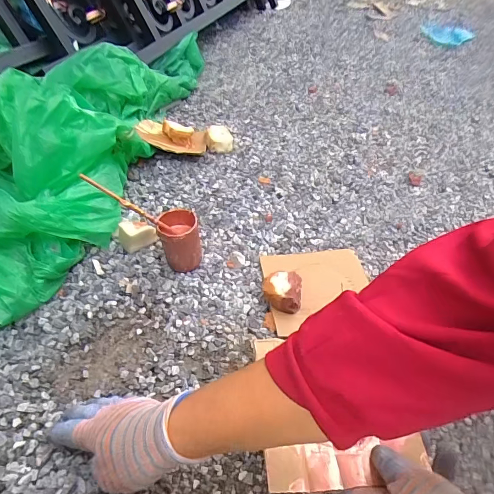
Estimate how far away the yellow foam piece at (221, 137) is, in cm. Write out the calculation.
Edge pixels: (219, 125), (219, 153)
Real size ~ 5.8 cm
Size in the image = 153 - 125 = 28 px
Focal length ~ 380 px
Depth = focal length * real size / size in the image = 380 * 5.8 / 28 = 78.7 cm
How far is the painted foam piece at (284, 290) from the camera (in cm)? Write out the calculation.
Edge pixels: (285, 271), (285, 313)
Real size ~ 5.8 cm
Size in the image = 313 - 271 = 42 px
Depth = focal length * real size / size in the image = 380 * 5.8 / 42 = 52.5 cm
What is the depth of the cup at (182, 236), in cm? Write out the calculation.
Edge pixels: (174, 208), (184, 273)
Real size ~ 9.3 cm
Size in the image = sqrt((184 - 174)**2 + (273 - 208)**2) = 66 px
Depth = focal length * real size / size in the image = 380 * 9.3 / 66 = 53.5 cm
